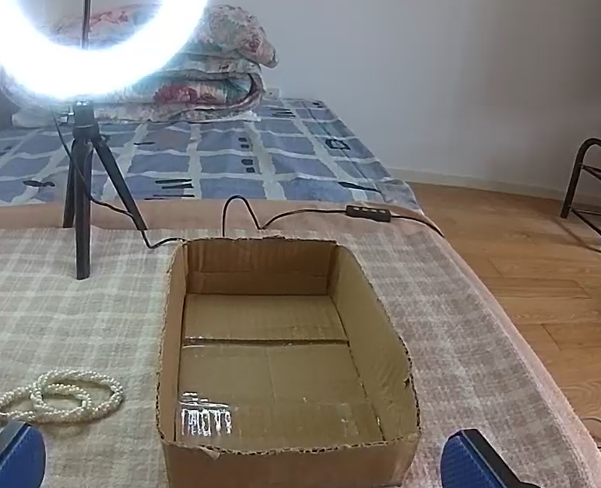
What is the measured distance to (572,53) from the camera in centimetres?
177.7

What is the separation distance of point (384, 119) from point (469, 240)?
611 mm

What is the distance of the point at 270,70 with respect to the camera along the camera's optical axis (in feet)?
5.549

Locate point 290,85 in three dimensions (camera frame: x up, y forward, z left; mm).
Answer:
(596, 1734, 26)

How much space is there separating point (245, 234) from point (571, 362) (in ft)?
2.833

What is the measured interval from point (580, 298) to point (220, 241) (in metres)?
1.241

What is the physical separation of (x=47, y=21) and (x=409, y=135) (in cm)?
145.6

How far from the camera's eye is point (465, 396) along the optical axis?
0.395m

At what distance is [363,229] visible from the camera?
68.8 centimetres

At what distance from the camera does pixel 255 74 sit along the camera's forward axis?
4.050 feet

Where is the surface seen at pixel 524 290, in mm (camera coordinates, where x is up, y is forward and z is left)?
(-122, 1279, -652)

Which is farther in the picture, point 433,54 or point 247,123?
point 433,54

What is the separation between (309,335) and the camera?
1.461ft

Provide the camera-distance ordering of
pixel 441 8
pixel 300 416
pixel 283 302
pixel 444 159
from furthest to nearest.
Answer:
pixel 444 159, pixel 441 8, pixel 283 302, pixel 300 416

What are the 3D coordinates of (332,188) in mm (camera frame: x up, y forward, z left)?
(100, 865, -59)

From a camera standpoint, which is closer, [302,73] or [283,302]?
[283,302]

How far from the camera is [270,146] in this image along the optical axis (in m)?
1.079

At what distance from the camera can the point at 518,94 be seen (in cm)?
185.2

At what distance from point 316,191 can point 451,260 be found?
1.017ft

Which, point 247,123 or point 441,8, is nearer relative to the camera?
point 247,123

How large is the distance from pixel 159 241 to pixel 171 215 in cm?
8.9

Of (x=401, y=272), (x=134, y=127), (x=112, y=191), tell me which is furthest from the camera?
(x=134, y=127)

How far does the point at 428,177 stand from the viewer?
199.1 centimetres
